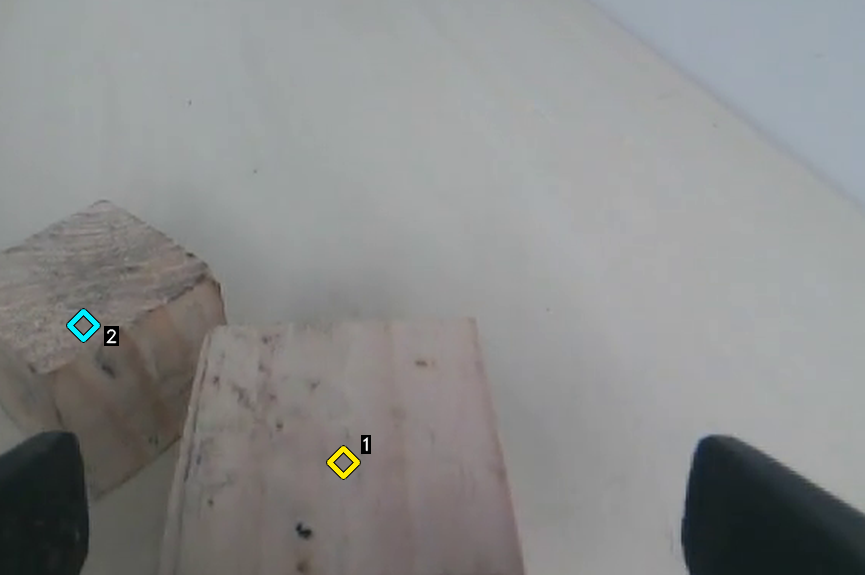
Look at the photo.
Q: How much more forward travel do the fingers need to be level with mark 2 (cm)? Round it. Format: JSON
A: {"estimate_cm": 6}
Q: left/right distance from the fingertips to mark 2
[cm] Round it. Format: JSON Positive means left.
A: {"left_cm": 7}
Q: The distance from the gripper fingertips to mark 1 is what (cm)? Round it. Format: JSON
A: {"estimate_cm": 2}
